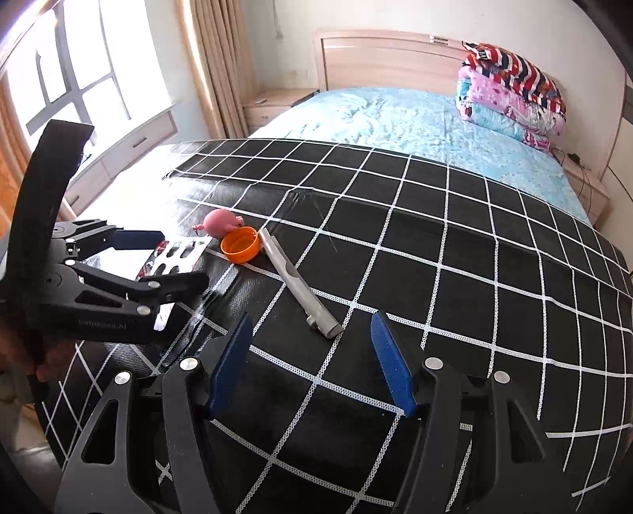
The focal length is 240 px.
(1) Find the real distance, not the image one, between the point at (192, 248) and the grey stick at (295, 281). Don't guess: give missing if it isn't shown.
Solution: 105 mm
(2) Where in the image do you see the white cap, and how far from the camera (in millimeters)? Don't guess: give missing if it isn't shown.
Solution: missing
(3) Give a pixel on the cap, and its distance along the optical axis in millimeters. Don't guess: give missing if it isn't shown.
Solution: (240, 246), 187 mm
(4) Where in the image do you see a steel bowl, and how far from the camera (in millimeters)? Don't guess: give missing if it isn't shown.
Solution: missing
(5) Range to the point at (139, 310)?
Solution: 96 mm
